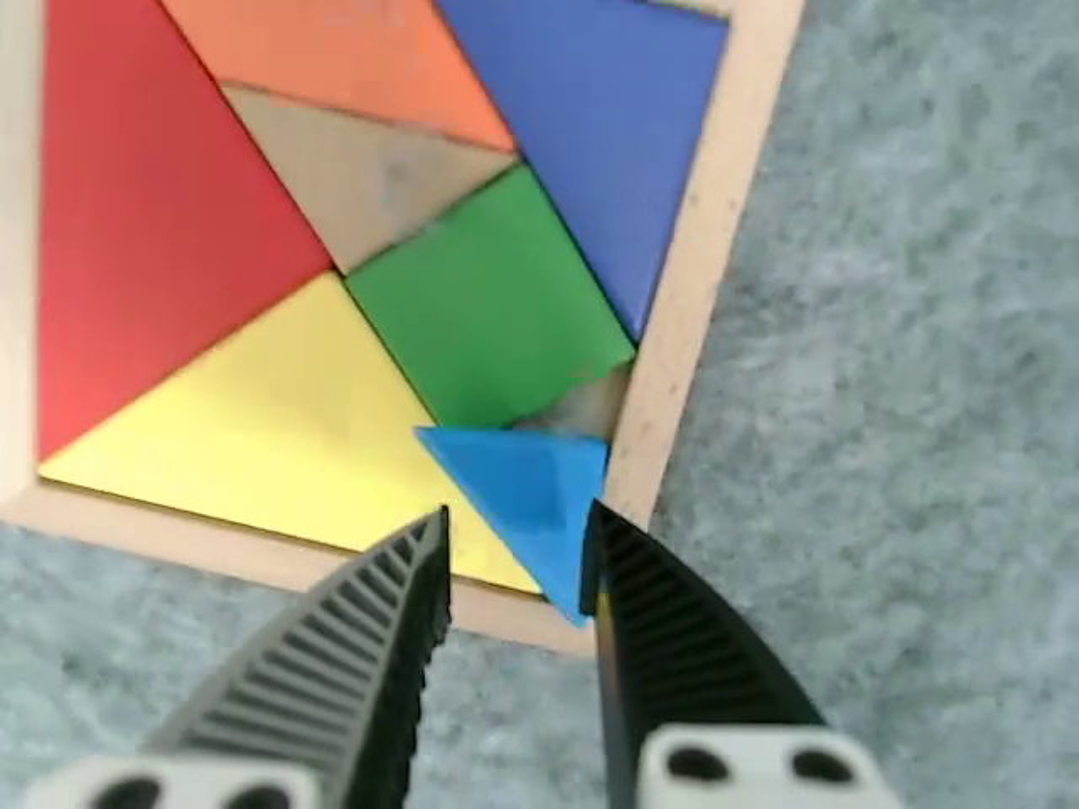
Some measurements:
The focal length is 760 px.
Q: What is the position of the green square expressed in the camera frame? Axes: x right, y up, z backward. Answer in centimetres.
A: (-0.8, 1.6, -12.8)
